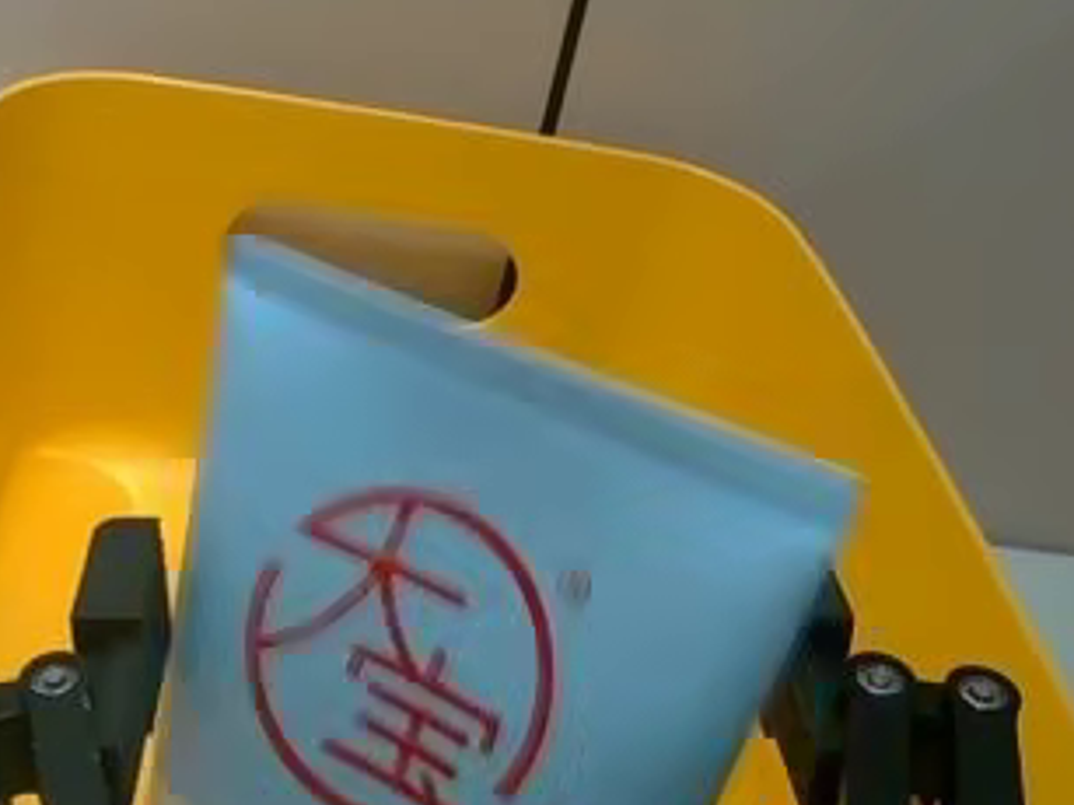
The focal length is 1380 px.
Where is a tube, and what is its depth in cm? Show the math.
Position in the image: (481, 565)
Endpoints: (186, 557), (793, 637)
Apparent span = √((793 - 186)² + (637 - 557)²) = 612 px
Physical span ≈ 6.8 cm
Depth = focal length × physical span / apparent span = 1380 × 6.8 / 612 = 15.3 cm
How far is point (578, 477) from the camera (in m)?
0.145
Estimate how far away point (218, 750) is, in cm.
15.8
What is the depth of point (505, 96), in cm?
36.5
